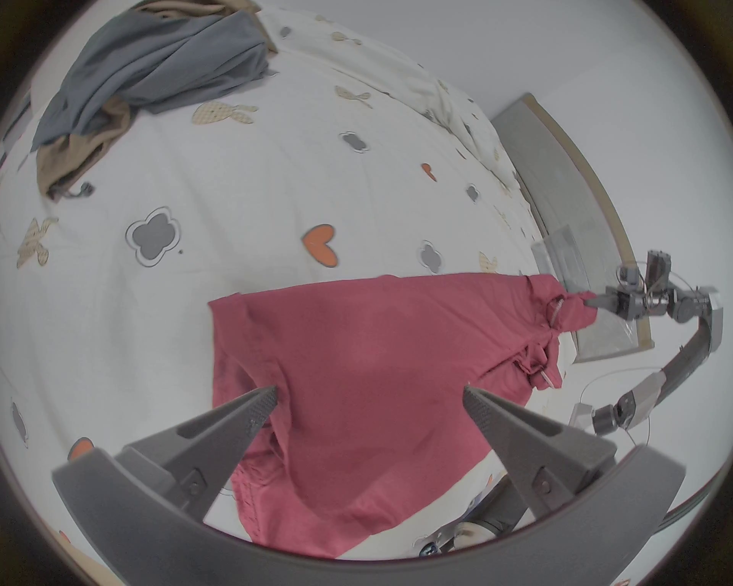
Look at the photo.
camera to the point at <236, 163> distance pls
14.6 centimeters

camera to the point at <431, 417> distance pls
14.8 centimeters

camera to the point at <235, 377> distance pls
10.3 centimeters

camera to the point at <223, 313> distance pls
10.5 centimeters

camera to the point at <235, 163> distance pls
14.5 centimeters

camera to the point at <368, 417> distance pls
12.5 centimeters

How much distance separates the camera from the point at <215, 222>?
12.7 centimeters

